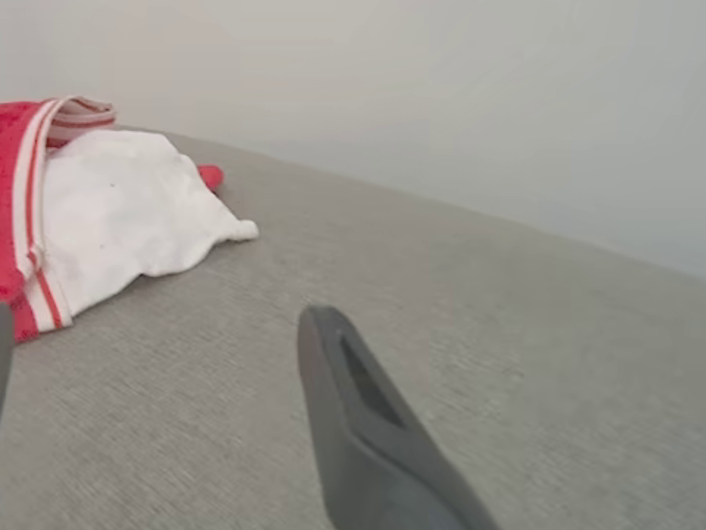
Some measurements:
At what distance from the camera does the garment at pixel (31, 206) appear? 34.6 cm
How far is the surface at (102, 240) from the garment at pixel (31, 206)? 4.5 cm
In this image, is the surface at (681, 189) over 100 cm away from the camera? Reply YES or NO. NO
